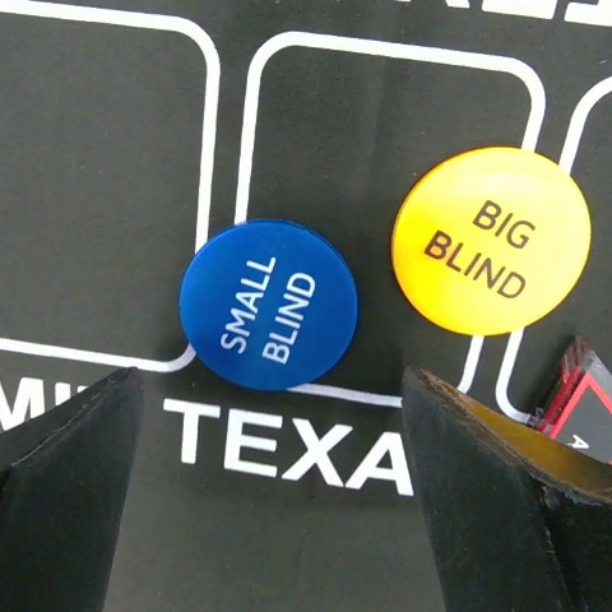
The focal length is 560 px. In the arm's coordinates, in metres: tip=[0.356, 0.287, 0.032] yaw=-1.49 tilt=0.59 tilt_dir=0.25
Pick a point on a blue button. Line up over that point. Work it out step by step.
Blue button: at (267, 293)
Going straight down, the gripper lands at: (273, 395)
Error right in the picture ~ -0.002 m
Error up in the picture ~ 0.030 m
Picture right, in the arm's axes = (cos(yaw), sin(yaw)) = (cos(-1.49), sin(-1.49)) = (0.081, -0.997)
Picture up, in the arm's axes = (-sin(yaw), cos(yaw)) = (0.997, 0.081)
Move = error right * picture right + error up * picture up = -0.002 * (0.081, -0.997) + 0.030 * (0.997, 0.081) = (0.030, 0.004) m
New position = tip + move = (0.356, 0.287) + (0.030, 0.004) = (0.386, 0.291) m
Length of the move = sqrt(0.030**2 + 0.004**2) = 0.030 m
Lined up before the move (within 0.02 m)? 0.030 >= 0.02, so no
